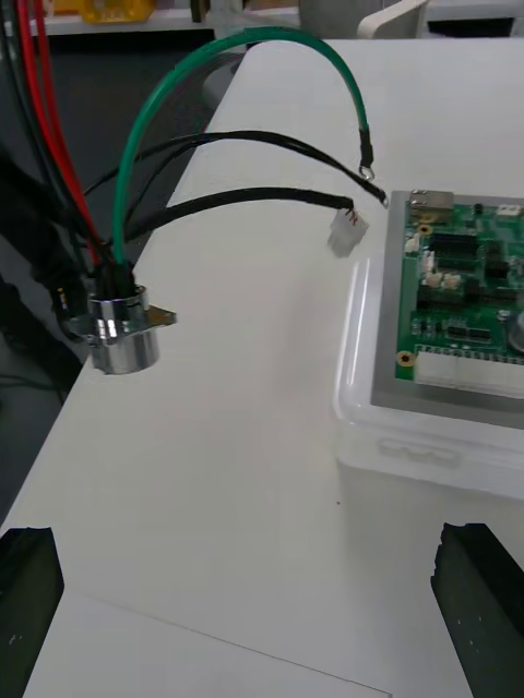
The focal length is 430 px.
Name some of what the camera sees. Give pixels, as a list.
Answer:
- socket (117, 327)

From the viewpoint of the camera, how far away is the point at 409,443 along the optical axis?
0.245 m

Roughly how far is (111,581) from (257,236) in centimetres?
36.6

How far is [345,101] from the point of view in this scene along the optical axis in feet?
2.050

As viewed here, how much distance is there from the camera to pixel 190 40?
227.5 cm

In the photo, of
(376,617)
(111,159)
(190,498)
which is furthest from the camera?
(111,159)

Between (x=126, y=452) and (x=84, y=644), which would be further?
(x=126, y=452)

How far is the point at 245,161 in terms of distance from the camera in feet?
1.875

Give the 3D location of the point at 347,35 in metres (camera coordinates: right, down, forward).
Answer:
(0.230, -0.806, 1.091)

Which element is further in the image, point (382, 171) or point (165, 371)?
point (382, 171)

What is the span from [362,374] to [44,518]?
0.916 feet

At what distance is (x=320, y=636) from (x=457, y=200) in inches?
11.68

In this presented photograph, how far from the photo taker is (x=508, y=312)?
226mm

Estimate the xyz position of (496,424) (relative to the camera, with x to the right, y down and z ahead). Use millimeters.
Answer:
(114, 37, 203)

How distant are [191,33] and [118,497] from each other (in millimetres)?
2630

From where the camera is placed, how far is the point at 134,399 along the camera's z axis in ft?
1.283

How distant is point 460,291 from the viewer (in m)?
0.239

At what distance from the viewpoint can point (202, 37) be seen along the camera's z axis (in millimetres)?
2233
